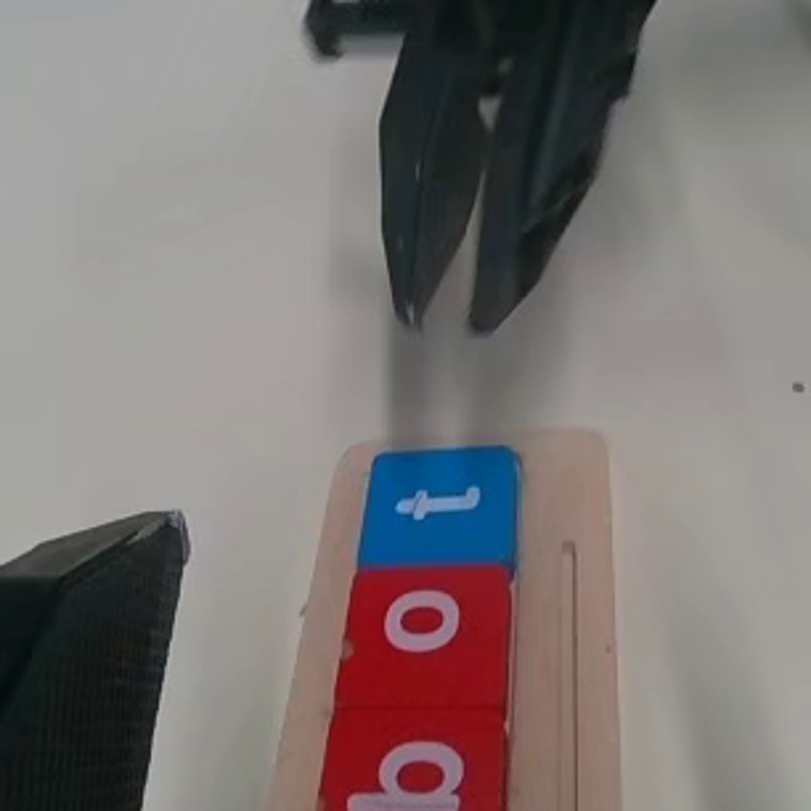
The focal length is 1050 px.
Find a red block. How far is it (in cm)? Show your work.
Position in the image: (412, 777)
Opposite edges: (321, 794), (501, 800)
Apparent size = √((501 - 321)² + (800 - 794)²) = 180 px
True size ≈ 2.9 cm
Depth = focal length · true size / apparent size = 1050 · 2.9 / 180 = 16.9 cm
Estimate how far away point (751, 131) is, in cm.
31.2
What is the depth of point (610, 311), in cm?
26.7
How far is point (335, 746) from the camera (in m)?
0.17
